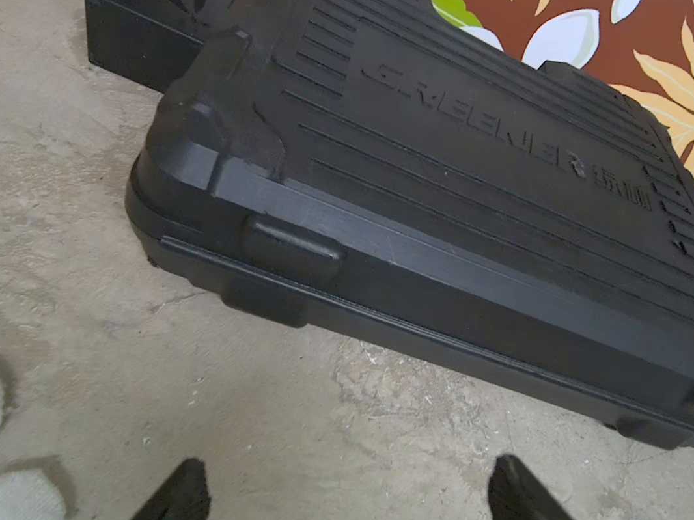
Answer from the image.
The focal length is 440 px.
> Find a small black box. Give the pixel, then the depth in inches.
141,20, 10 inches
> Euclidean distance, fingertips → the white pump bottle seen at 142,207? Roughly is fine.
I don't see any white pump bottle in this image.
